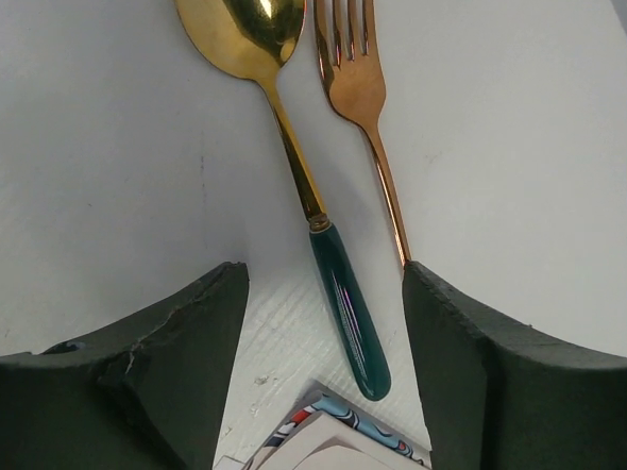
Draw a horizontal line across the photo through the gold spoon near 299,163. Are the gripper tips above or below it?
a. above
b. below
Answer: b.
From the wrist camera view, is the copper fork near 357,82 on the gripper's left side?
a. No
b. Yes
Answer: a.
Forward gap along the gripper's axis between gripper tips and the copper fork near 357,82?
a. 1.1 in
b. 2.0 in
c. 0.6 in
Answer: b.
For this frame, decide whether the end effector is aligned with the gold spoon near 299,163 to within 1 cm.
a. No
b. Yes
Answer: a.
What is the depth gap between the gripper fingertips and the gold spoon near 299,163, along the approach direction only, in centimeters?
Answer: 2.8 cm
